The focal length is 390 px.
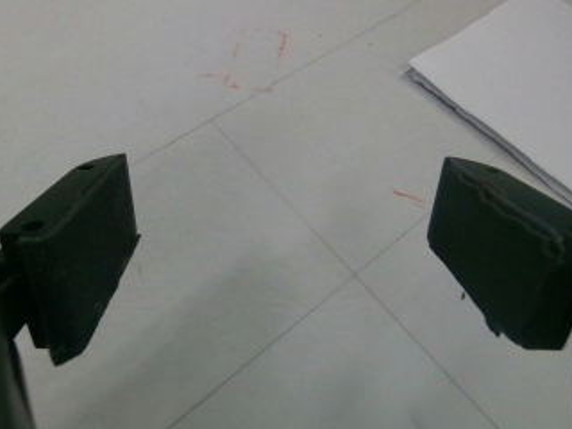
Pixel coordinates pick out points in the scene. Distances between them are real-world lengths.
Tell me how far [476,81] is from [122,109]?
0.167 meters

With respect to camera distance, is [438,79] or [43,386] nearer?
[43,386]

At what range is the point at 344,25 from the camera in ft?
0.679

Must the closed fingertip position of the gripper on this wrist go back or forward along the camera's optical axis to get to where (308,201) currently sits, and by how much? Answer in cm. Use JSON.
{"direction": "forward", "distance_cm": 5.1}

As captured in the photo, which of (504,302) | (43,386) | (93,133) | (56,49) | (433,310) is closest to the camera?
(504,302)

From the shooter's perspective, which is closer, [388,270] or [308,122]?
[388,270]

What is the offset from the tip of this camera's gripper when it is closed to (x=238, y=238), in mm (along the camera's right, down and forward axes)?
(-15, 14, 41)

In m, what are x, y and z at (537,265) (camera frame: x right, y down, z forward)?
(0.045, 0.009, 0.072)

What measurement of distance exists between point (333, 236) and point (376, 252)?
0.67 inches

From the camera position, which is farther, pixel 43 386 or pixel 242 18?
pixel 242 18

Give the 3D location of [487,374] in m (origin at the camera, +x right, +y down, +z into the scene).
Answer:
(0.066, 0.053, 0.133)

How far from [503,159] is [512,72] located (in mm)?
52

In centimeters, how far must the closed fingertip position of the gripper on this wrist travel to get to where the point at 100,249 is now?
4.7

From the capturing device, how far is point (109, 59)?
187 mm

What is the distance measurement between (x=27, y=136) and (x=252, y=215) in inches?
4.21

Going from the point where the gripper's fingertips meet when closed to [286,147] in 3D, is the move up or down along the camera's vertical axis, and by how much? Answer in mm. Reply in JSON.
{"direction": "up", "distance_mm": 25}

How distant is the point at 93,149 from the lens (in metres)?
0.162

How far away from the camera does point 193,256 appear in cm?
14.4

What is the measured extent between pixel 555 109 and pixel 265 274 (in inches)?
6.03

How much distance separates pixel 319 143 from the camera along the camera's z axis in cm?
17.2

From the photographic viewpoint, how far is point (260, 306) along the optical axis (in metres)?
0.138

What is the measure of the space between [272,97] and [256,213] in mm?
62

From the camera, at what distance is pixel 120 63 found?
0.186 m

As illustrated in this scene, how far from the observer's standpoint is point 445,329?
13.9 centimetres

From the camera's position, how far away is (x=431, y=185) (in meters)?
0.166

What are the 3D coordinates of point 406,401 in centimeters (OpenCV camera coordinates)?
(3.9, 6.0, 12.8)

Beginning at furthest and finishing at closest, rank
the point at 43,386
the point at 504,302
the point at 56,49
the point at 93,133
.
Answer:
the point at 56,49
the point at 93,133
the point at 43,386
the point at 504,302
